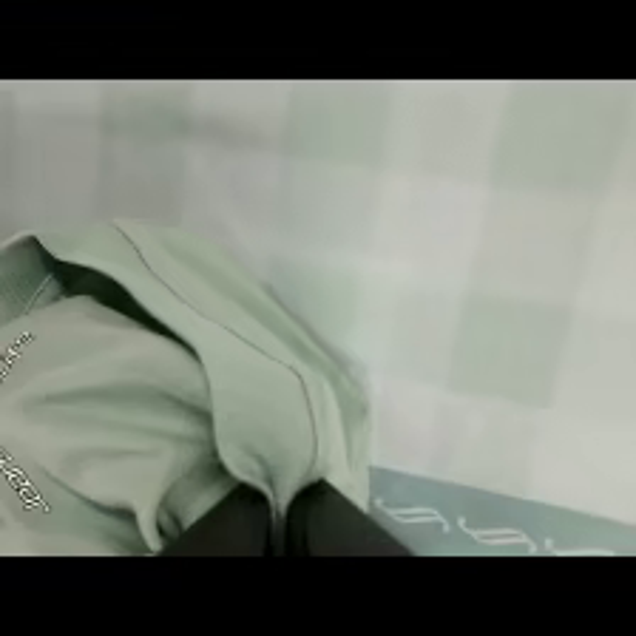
Operator: depth of point column 478, row 464
Robot: 10.7 in.
Operator: the depth at point column 523, row 401?
Robot: 10.3 in.
Operator: What's the range from the camera to point column 319, row 291?
Robot: 10.6 in.
Operator: Give the depth of point column 41, row 123 relative to the camera.
Robot: 10.9 in.
Operator: What depth does the camera see point column 398, row 140 at?
Robot: 9.6 in.
